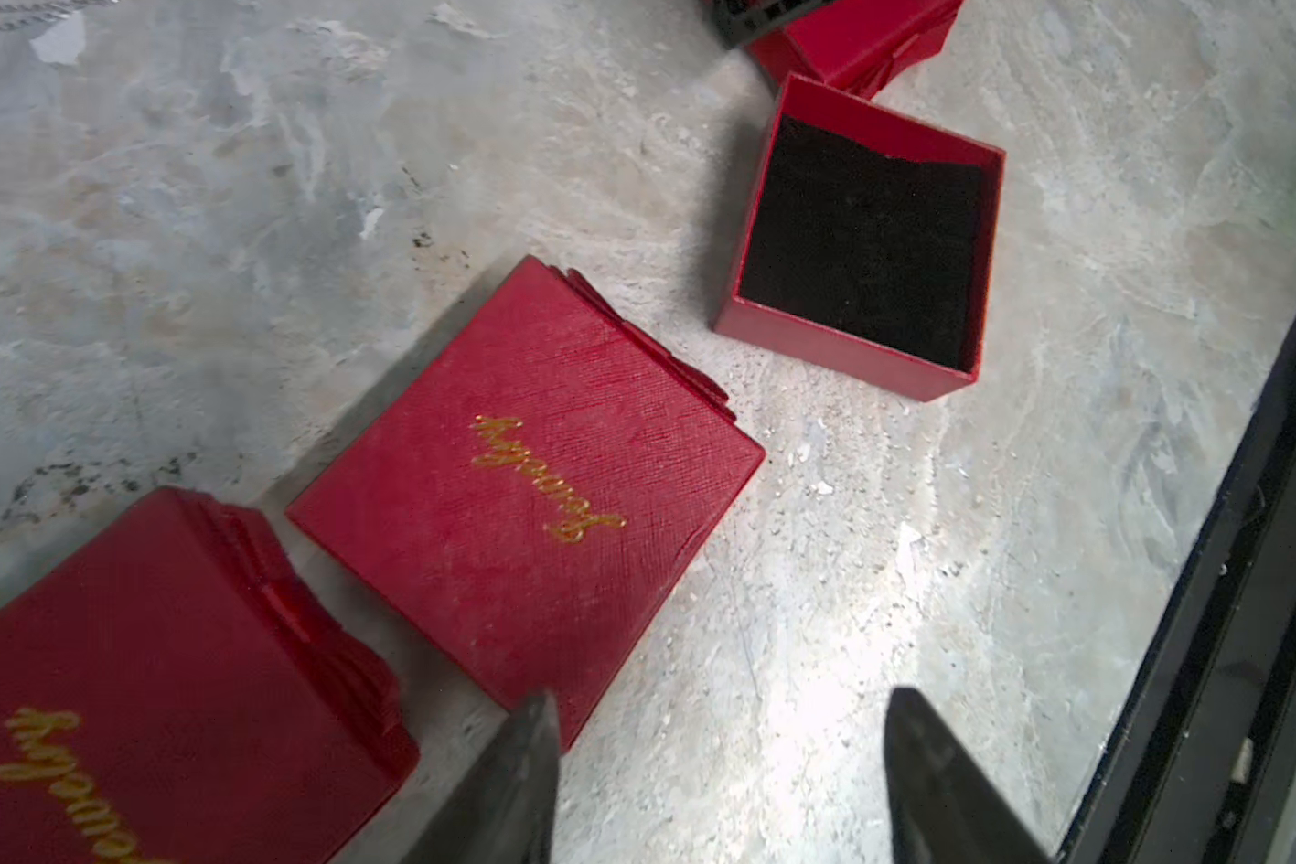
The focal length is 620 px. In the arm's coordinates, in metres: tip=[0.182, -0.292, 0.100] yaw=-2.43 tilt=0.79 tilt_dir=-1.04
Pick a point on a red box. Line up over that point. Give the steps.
Red box: pixel (532, 493)
Going straight down, the gripper lands at: (664, 642)
Gap right in the image ≈ -0.037 m
Gap up in the image ≈ 0.037 m
Image right, in the arm's axes = (cos(yaw), sin(yaw)) = (cos(-2.43), sin(-2.43)) = (-0.757, -0.653)
Image up, in the arm's axes = (-sin(yaw), cos(yaw)) = (0.653, -0.757)
Move = gap right * image right + gap up * image up = -0.037 * (-0.757, -0.653) + 0.037 * (0.653, -0.757) = (0.052, -0.004) m
New position = tip + move = (0.182, -0.292) + (0.052, -0.004) = (0.234, -0.296) m
Length of the move = sqrt(0.052^2 + (-0.004)^2) = 0.052 m
Lined up before moving (within 0.02 m)? 0.052 >= 0.02, so no
